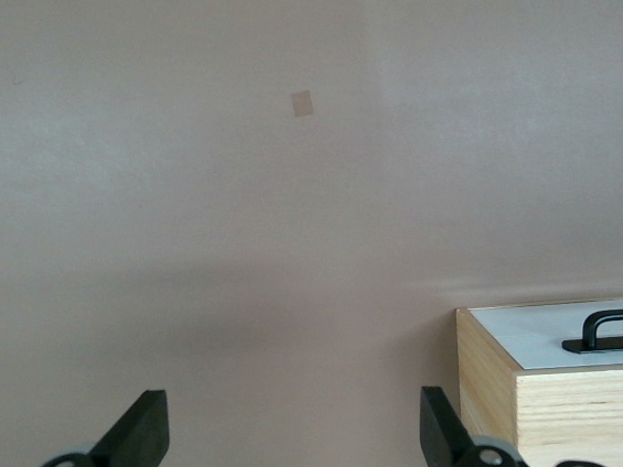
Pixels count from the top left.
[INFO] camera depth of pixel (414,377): 23 in
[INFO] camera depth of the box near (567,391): 14 in
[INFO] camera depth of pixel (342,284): 22 in
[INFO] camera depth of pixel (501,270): 22 in
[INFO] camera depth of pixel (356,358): 23 in
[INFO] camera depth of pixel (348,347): 23 in
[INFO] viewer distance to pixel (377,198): 22 in
